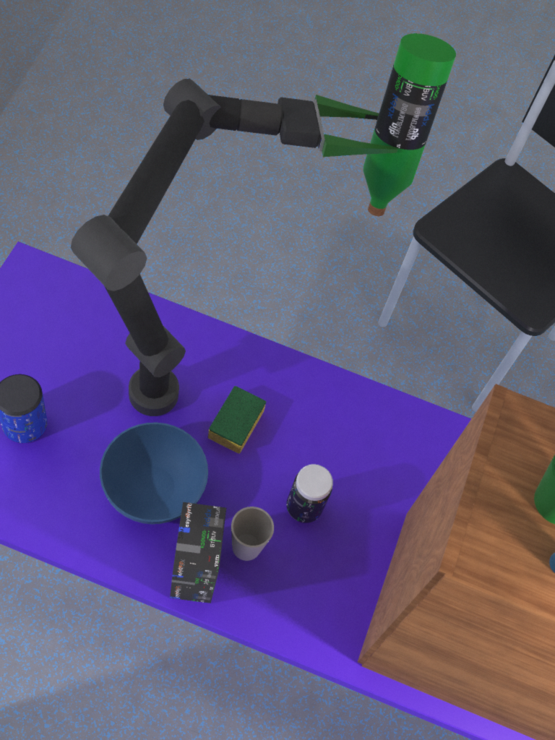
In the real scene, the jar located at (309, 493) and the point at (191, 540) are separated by 0.2 m, point to point.
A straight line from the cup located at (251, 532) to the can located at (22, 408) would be 0.4 m long.
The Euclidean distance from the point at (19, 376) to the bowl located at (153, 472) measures 0.3 m.
